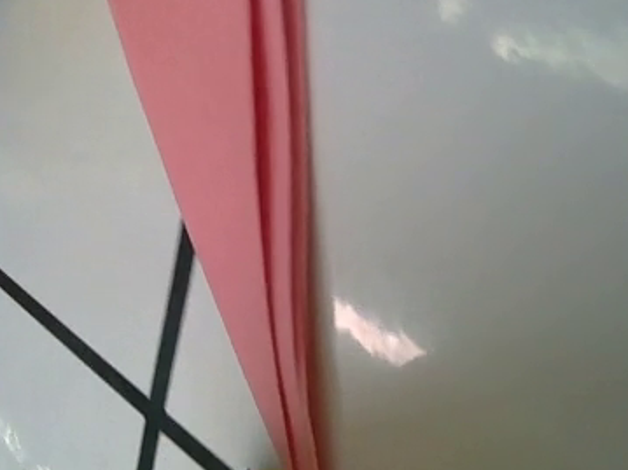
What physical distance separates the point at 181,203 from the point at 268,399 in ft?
0.10

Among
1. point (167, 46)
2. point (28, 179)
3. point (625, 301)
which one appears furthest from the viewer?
point (28, 179)

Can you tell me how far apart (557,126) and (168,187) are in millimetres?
53

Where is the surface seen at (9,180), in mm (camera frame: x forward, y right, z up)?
(124, -57, 10)

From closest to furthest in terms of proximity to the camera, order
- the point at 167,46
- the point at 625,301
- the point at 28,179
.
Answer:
the point at 625,301 < the point at 167,46 < the point at 28,179

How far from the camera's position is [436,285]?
7.3 cm

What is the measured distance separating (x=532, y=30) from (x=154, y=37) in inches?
1.98

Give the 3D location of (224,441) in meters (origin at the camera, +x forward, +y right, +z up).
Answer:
(0.097, -0.013, -0.029)

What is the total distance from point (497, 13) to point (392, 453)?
0.05 m

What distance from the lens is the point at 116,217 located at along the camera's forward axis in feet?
0.35

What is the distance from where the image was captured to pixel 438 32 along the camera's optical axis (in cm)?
6.9

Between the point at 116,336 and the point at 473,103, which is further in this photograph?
the point at 116,336

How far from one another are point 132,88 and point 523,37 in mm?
56

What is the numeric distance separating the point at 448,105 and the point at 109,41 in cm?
5.5

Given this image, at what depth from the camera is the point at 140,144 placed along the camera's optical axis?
9.9 cm

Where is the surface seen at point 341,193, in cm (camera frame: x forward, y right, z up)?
(7.9, 0.3, 0.5)

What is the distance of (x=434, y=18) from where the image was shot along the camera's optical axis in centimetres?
7.0

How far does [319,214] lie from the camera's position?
0.267 feet

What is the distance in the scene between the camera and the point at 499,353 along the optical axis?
0.07 m

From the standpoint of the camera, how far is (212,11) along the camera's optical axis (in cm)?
8.5

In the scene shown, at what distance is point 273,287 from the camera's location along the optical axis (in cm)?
8.3

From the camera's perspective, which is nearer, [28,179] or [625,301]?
[625,301]
